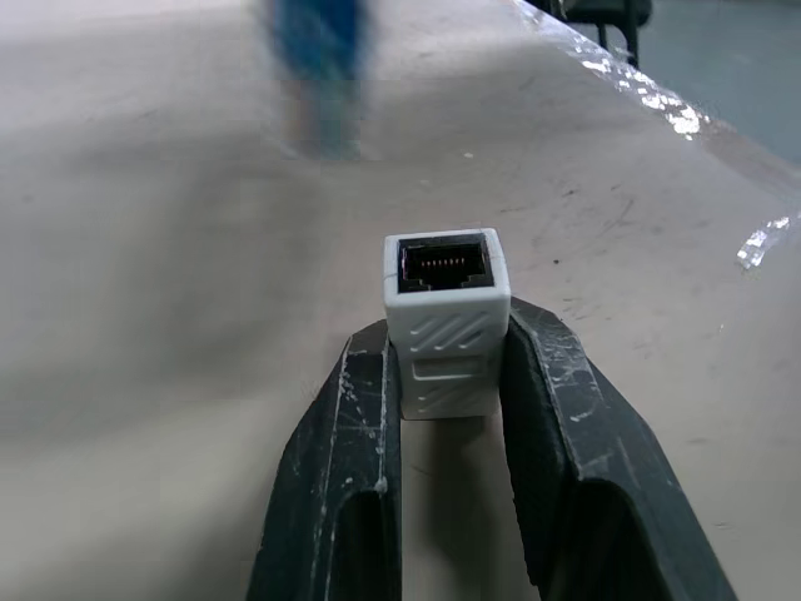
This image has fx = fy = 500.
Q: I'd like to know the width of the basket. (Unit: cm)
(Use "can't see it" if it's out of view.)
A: can't see it
Q: Give a pixel on the white coupler, and its distance along the optical axis in cm. (Use "can't see it" if it's out of view.)
A: column 447, row 319, 8.0 centimeters
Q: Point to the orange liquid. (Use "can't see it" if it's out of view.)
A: can't see it
